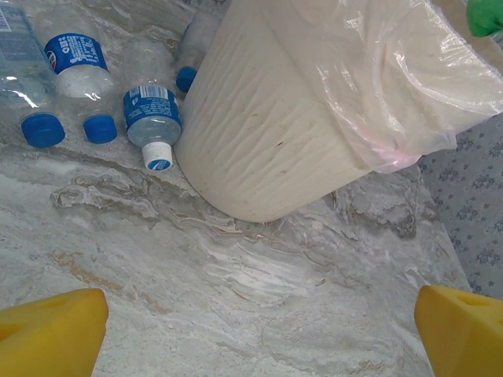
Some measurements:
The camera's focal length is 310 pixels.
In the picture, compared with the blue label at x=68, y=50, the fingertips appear lower.
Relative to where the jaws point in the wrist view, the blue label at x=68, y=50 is 6.5 centimetres up.
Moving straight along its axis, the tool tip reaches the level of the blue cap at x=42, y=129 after 20.6 centimetres.
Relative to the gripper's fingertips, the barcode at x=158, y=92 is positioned 11.4 centimetres left, 2.1 centimetres up and 29.1 centimetres forward.
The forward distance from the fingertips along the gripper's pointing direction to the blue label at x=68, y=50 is 27.7 centimetres.
